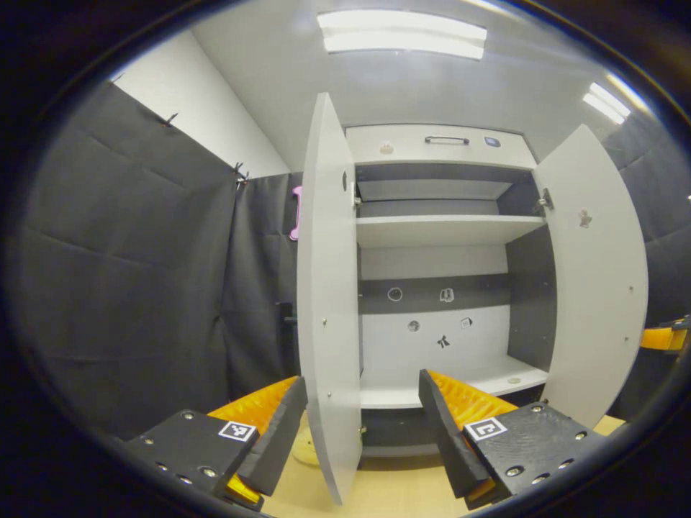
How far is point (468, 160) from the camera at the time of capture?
1.467ft

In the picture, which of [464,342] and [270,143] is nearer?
[464,342]

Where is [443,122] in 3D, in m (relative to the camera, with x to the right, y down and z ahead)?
(0.258, -0.427, 0.484)

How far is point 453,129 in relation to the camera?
472mm

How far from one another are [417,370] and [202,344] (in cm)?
80.9

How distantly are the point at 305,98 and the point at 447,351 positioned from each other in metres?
2.177

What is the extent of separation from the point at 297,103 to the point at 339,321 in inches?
82.09

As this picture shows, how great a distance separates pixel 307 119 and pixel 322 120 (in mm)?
1983

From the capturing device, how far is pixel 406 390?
1.645 ft

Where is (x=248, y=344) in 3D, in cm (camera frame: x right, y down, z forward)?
(-42.4, 41.4, 87.1)

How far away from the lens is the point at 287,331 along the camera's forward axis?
0.886 meters

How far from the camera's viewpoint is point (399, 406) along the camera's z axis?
409mm

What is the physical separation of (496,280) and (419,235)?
0.358m

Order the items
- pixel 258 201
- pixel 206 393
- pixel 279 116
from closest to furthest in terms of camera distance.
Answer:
pixel 206 393 → pixel 258 201 → pixel 279 116

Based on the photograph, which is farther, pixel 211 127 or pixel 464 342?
pixel 211 127

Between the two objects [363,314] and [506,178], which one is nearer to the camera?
[506,178]

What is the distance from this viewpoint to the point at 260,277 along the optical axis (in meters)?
0.950

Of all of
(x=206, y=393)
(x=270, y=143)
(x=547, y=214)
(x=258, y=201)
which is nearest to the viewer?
(x=547, y=214)

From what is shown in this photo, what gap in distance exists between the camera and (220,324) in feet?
2.844

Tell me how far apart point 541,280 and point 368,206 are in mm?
601

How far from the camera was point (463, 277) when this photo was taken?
2.230 feet

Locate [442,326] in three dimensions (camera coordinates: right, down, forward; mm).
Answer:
(312, 252, 671)

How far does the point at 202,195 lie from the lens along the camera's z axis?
2.840 ft
